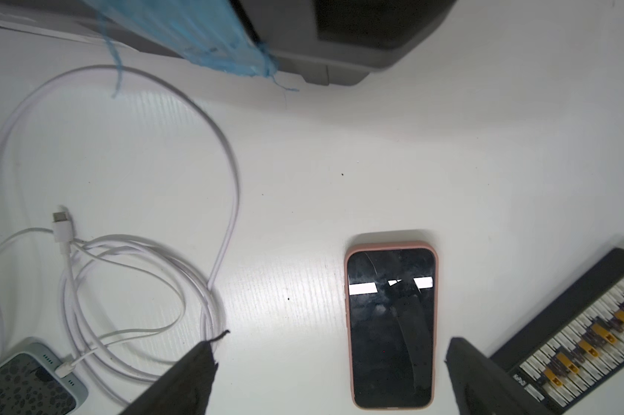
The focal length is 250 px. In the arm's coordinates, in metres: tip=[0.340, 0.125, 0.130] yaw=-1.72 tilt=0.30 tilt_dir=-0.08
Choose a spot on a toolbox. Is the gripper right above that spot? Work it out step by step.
Toolbox: pixel (342, 28)
Spot straight below the gripper: (333, 254)
Error right in the image: about 0.002 m
Error up in the image: about 0.105 m
Image right, in the arm's axes = (cos(yaw), sin(yaw)) = (cos(-1.72), sin(-1.72)) = (-0.149, -0.989)
Image up, in the arm's axes = (-sin(yaw), cos(yaw)) = (0.989, -0.149)
Move = error right * image right + error up * image up = 0.002 * (-0.149, -0.989) + 0.105 * (0.989, -0.149) = (0.104, -0.018) m
New position = tip + move = (0.340, 0.125) + (0.104, -0.018) = (0.444, 0.107) m
Length of the move = sqrt(0.104^2 + (-0.018)^2) = 0.106 m
Lined up (within 0.02 m)? 0.106 >= 0.02, so no
